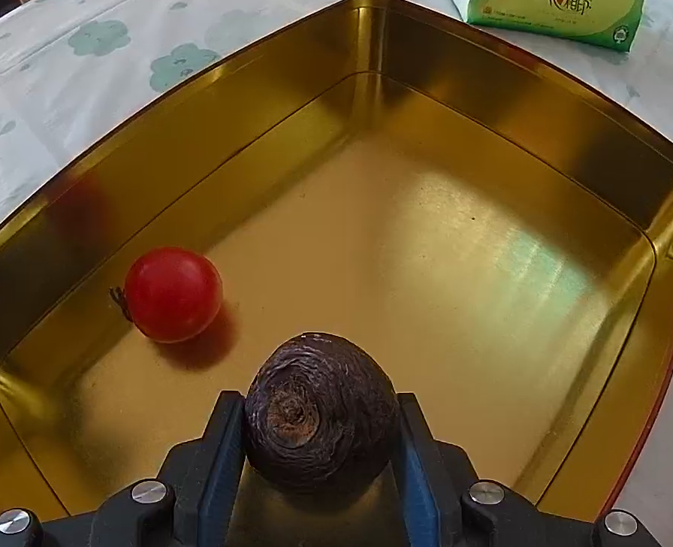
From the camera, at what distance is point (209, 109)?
0.165 metres

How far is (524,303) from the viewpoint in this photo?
0.161 metres

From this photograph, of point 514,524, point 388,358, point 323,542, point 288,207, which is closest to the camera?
point 514,524

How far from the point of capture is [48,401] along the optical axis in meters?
0.138

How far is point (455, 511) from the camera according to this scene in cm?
7.2

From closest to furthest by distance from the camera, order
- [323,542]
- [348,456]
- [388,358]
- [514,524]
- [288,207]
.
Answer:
[514,524] → [348,456] → [323,542] → [388,358] → [288,207]

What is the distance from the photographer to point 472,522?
72mm

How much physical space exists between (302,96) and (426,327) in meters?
0.123

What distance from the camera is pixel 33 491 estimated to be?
0.356ft

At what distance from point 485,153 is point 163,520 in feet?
0.623

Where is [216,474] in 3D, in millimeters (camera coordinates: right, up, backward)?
(-24, -40, -84)

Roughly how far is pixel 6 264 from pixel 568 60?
320mm

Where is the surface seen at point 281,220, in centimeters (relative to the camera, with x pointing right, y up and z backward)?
(-2.1, 2.1, -17.9)

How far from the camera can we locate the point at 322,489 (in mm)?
102

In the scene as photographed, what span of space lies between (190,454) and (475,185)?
0.155 metres

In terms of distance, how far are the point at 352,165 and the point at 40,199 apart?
0.125m

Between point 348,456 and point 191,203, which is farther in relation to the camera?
point 191,203

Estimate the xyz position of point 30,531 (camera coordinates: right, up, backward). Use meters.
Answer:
(-0.054, -0.045, -0.059)

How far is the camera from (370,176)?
0.192 m

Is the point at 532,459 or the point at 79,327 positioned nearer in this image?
the point at 532,459

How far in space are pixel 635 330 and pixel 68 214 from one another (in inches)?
8.23

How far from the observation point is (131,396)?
0.141 metres

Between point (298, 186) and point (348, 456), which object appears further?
point (298, 186)
